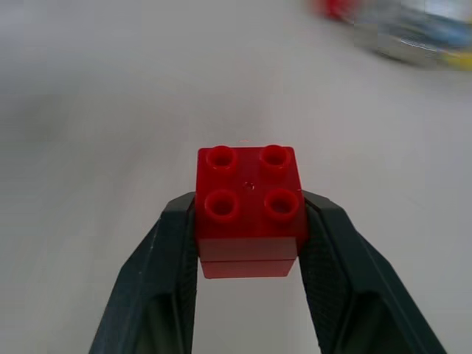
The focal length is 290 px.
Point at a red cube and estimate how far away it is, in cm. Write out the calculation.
Position in the image: (251, 228)
Endpoints: (196, 212), (304, 209)
Size in the image = √((304 − 196)² + (212 − 209)²) = 108 px
Actual size ≈ 3.0 cm
Depth = focal length × actual size ÷ size in the image = 290 × 3.0 ÷ 108 = 8.1 cm
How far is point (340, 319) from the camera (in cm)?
6.2
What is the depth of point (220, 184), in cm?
8.5
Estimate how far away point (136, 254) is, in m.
0.066
